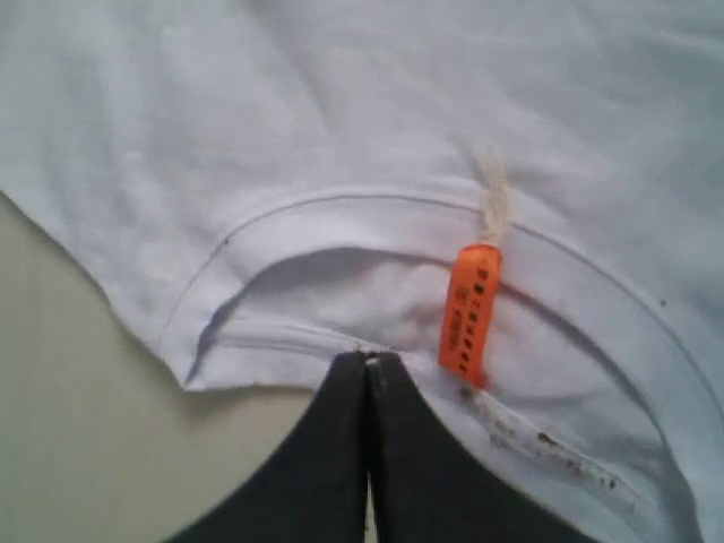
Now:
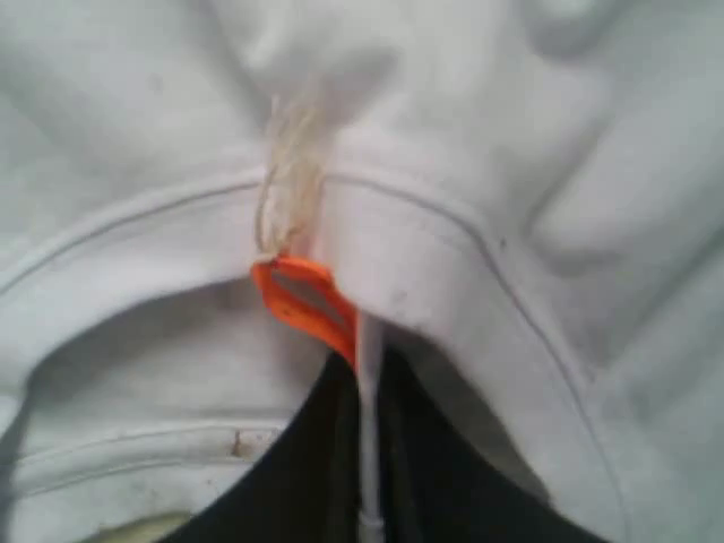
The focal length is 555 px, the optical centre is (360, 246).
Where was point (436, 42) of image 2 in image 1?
[558, 142]
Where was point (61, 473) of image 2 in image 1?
[254, 335]
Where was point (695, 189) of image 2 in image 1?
[707, 277]
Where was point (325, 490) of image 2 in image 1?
on the gripper
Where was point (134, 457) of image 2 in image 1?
[298, 339]
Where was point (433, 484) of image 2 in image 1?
on the gripper
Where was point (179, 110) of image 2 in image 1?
[395, 143]
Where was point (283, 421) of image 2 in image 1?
[394, 346]
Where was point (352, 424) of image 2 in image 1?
on the gripper
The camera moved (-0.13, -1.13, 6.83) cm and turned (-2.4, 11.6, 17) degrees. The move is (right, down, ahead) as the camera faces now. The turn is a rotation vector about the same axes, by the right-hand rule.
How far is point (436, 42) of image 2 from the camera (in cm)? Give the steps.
In image 1: (558, 142)
Lens distortion: small
With the camera's turn undone = (558, 142) rotated by (2.4, -11.6, -17) degrees = (401, 87)
Parallax in y = 87 − 42 = 45 px
Pixels from centre = 87 − 246 = -159 px
Depth = (focal length × move down − pixels from centre × move ahead) / parallax = (555 × (-1.13) − (-159) × 6.83) / 45 = (-627.15 − (-1085.97)) / 45 = 458.82 / 45 = 10.2 cm
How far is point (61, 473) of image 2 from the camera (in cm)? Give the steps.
In image 1: (254, 335)
Lens distortion: small
With the camera's turn undone = (254, 335) rotated by (2.4, -11.6, -17) degrees = (164, 361)
Parallax in y = 361 − 473 = -112 px
Pixels from centre = 361 − 246 = 115 px
Depth = (focal length × move down − pixels from centre × move ahead) / parallax = (555 × (-1.13) − 115 × 6.83) / (-112) = (-627.15 − 785.45) / (-112) = -1412.6 / (-112) = 12.6 cm
